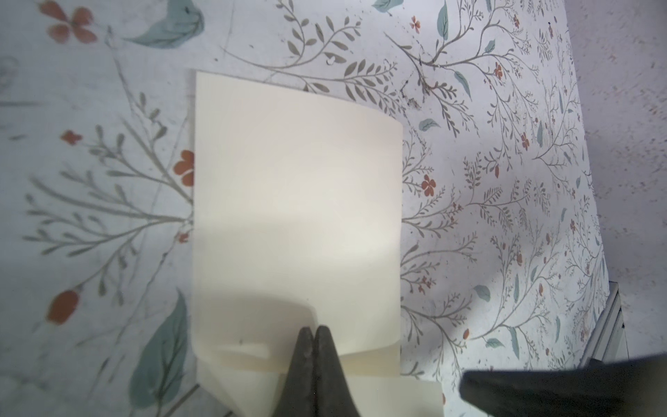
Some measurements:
Q1. Estimate the true distance between the spot at (521, 374) and the spot at (405, 119).
A1. ~13 cm

Q2. The spot at (554, 39) from the spot at (401, 355), distance?
A2. ~46 cm

Q3. From the viewpoint of this shot, is the spot at (124, 85) under 20 cm away? (Y/N)
A3. Y

Q4. The spot at (405, 119) — depth?
A4. ~14 cm

Q5. How far into the scene is the spot at (554, 39), counting from the camera?
A5. ~33 cm

Q6. What's the distance to the spot at (243, 57) from the camera position?
A6. ~9 cm

Q7. From where this photo was taken, how far away is the spot at (521, 374)?
A7. ~9 cm

Q8. How far from the spot at (124, 85) is the spot at (243, 57)?
A8. ~4 cm

